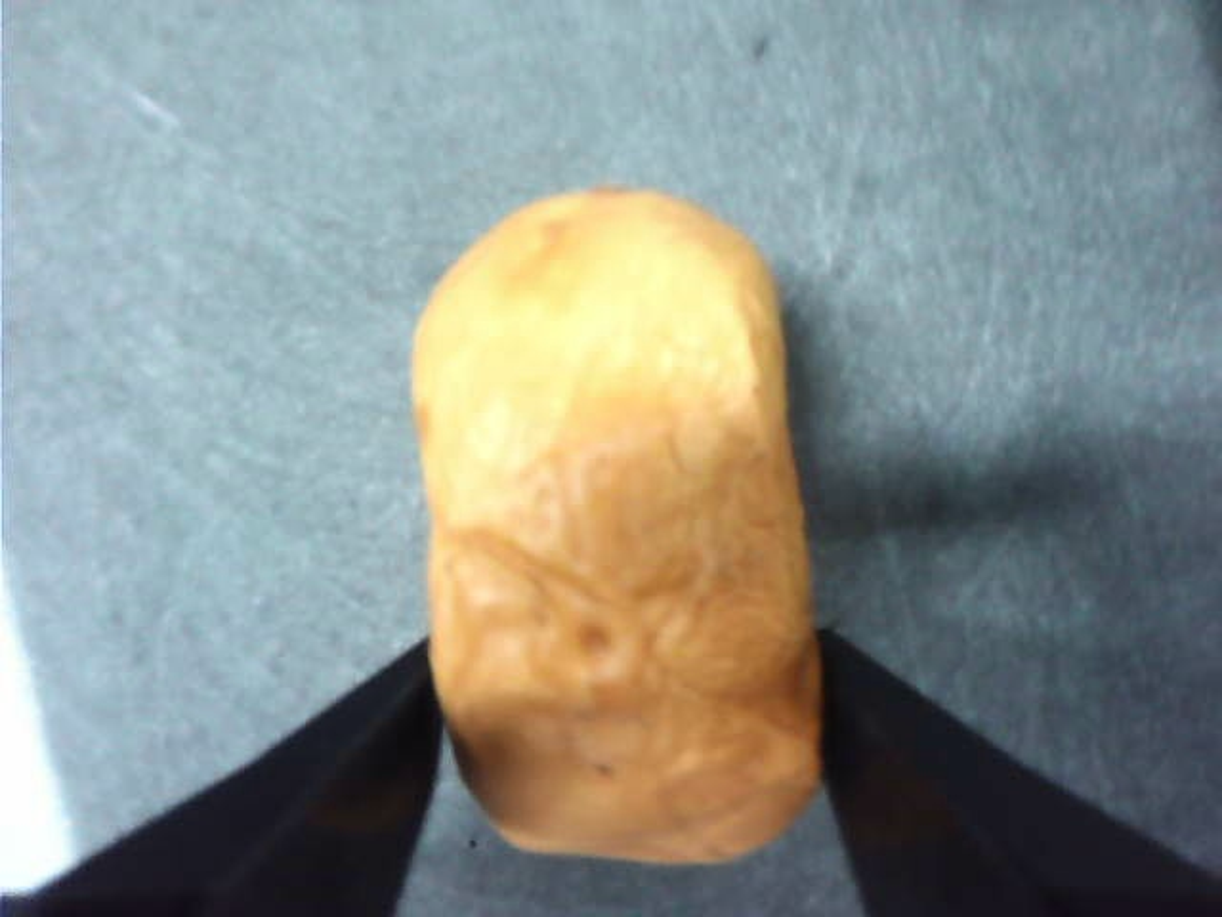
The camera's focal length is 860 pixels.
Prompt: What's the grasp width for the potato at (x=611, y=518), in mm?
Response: 44 mm

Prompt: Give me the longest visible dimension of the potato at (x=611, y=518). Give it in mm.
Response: 81 mm

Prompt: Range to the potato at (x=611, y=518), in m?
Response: 0.093 m

